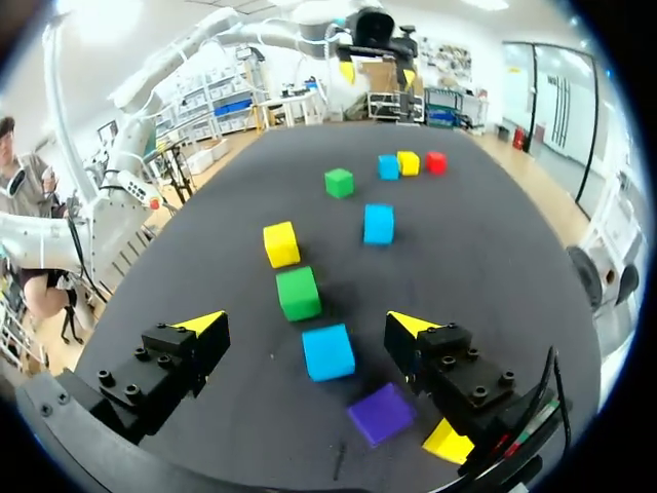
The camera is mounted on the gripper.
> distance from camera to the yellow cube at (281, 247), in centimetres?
About 20.6 centimetres from the camera.
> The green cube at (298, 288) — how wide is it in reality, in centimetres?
Maybe 2.9 centimetres.
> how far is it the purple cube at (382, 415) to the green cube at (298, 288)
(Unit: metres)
roughly 0.111 metres
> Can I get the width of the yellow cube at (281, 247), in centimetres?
Around 3.0 centimetres, I'd say.
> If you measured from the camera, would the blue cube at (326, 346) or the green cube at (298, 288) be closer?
The blue cube is nearer the lens.
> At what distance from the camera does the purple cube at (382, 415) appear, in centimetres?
8.7 centimetres or so.
